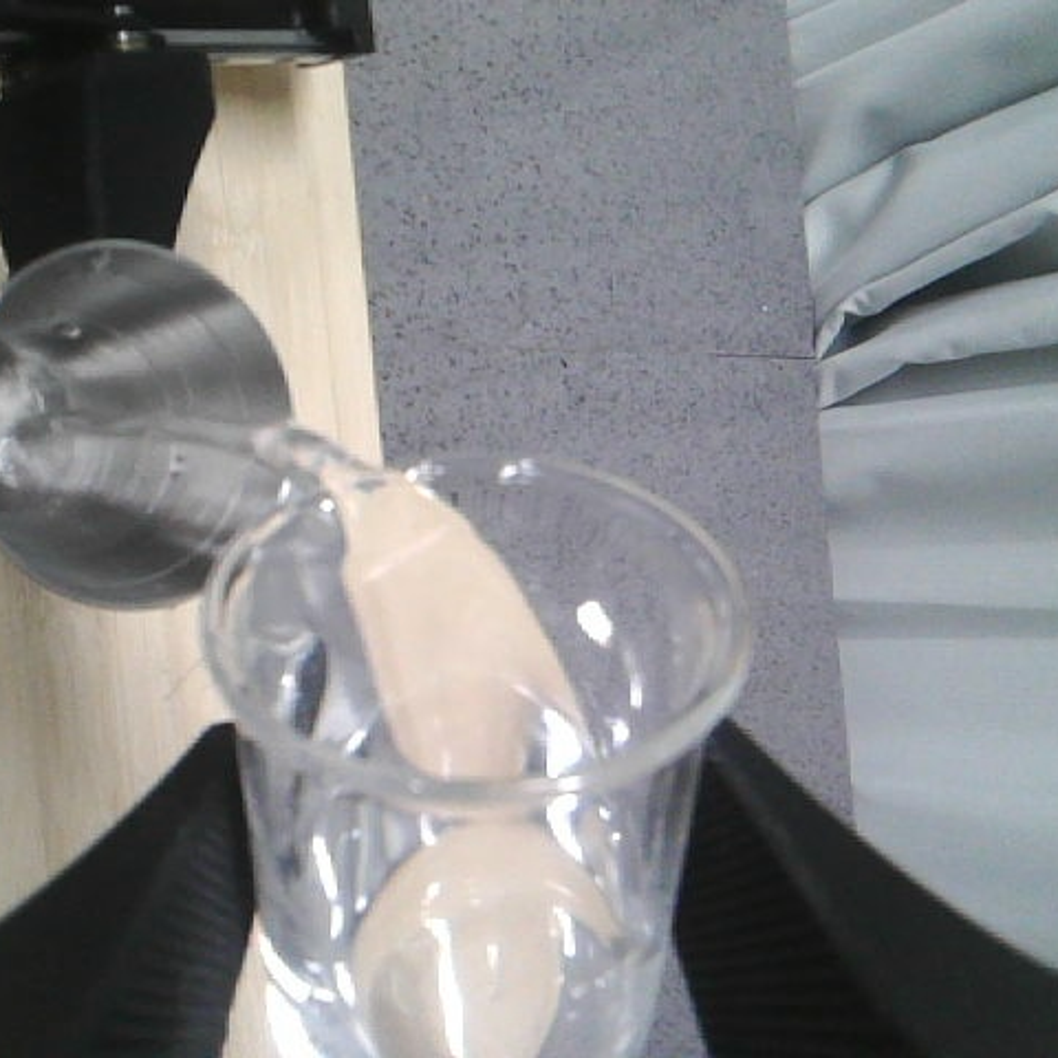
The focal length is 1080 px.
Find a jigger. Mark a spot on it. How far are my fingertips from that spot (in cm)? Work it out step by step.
Where the fingertips would meet: pixel (484, 799), depth ≈ 11.7 cm
Jigger: pixel (113, 391), depth ≈ 14.8 cm
Ahead = object depth − fingertip depth = 14.8 − 11.7 = 3.1 cm
Right of the fingertips ≈ -5.1 cm
Down from the fingertips ≈ -4.8 cm
Total distance = √(ahead² + right² + down²) = √(3.1² + (-5.1)² + (-4.8)²) = 7.7 cm
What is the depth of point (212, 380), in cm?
15.0
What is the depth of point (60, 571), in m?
0.136
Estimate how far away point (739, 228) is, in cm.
53.1
